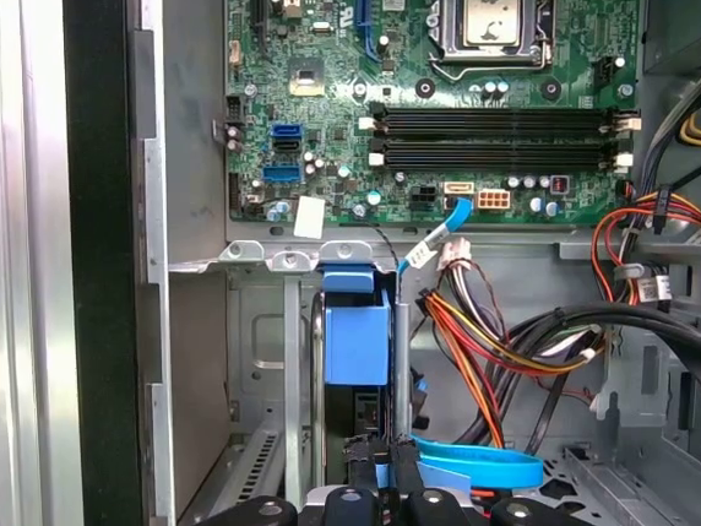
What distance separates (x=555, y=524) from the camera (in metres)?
0.101

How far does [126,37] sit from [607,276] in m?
0.283

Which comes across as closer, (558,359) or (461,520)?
(461,520)

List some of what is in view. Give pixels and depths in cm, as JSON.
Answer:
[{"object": "disk", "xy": [358, 346], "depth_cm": 16.1}]

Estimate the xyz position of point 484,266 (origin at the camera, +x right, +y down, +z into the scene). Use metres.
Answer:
(0.086, 0.003, 0.311)

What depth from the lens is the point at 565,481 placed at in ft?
0.930

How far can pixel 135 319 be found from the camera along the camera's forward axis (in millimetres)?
146

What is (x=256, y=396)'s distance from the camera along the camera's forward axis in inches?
12.61

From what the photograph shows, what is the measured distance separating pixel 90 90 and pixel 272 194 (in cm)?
15.9

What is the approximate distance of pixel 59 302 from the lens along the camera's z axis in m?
0.325

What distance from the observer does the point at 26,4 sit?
31.6cm

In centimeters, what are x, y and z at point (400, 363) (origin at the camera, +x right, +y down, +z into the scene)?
(1.8, 3.6, 17.3)

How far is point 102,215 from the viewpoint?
0.144 metres

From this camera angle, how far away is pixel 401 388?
0.568 feet

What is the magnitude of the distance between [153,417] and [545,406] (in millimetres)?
243

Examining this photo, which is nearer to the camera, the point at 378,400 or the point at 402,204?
the point at 378,400

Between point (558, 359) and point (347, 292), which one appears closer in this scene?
point (347, 292)

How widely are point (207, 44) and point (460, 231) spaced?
0.603 feet
